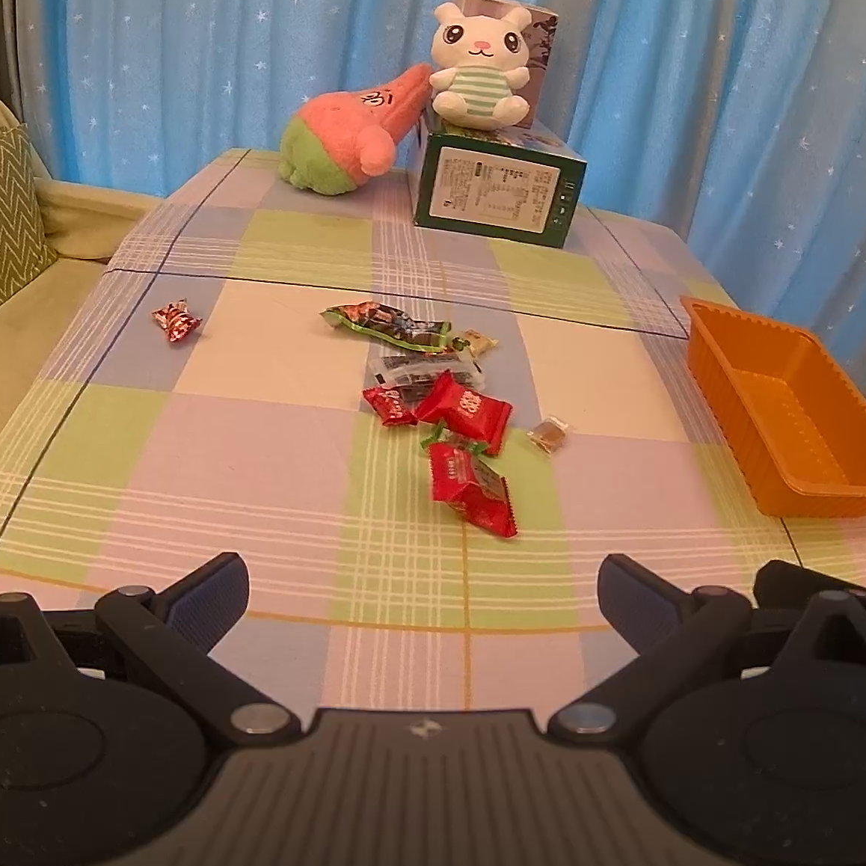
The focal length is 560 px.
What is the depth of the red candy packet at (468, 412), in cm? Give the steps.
Actual size ≈ 6.3 cm
Endpoints: (430, 394), (505, 430)
Size in the image = √((505 − 430)² + (430 − 394)²) = 83 px
Depth = focal length × actual size ÷ size in the image = 560 × 6.3 ÷ 83 = 42.5 cm
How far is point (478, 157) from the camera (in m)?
0.613
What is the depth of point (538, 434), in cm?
41.8
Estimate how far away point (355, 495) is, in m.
0.360
